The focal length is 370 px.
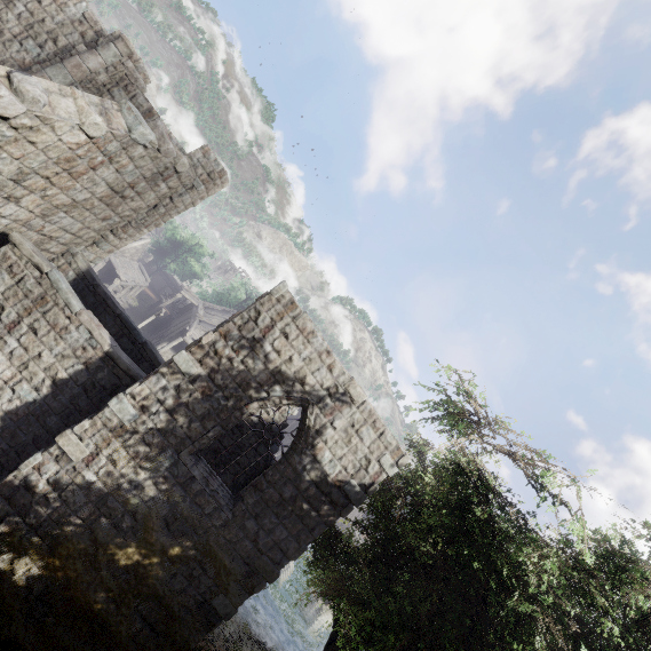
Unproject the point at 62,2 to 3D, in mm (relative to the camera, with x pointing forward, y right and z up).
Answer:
(13148, -9488, 11642)

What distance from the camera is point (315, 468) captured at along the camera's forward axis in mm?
9740

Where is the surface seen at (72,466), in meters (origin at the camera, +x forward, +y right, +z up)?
(8.55, -5.80, -3.21)

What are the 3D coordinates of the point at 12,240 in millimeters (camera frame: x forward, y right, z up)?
(9332, -7908, 2146)

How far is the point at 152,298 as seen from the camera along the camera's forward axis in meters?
54.1

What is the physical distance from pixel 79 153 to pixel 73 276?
5189mm

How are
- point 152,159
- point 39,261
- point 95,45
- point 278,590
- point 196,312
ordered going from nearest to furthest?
point 39,261, point 152,159, point 95,45, point 278,590, point 196,312

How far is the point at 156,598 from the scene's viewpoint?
894 centimetres

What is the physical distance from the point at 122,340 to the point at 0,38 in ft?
37.2

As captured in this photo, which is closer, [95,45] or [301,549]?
[301,549]

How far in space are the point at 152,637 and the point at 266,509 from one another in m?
3.81

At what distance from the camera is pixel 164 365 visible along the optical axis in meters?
8.99

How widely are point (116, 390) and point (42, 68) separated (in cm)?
1186

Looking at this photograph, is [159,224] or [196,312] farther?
[196,312]

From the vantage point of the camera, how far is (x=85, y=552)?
8.61 m

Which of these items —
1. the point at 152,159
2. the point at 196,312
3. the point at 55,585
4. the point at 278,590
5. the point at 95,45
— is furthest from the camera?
the point at 196,312

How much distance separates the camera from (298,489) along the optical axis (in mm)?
9648

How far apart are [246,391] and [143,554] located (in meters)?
4.44

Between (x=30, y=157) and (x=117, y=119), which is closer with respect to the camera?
(x=30, y=157)

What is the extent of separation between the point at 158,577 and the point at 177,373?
4.87 m

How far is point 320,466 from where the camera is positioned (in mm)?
9768

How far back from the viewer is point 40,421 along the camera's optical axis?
9.53 meters

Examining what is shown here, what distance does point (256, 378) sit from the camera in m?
9.39
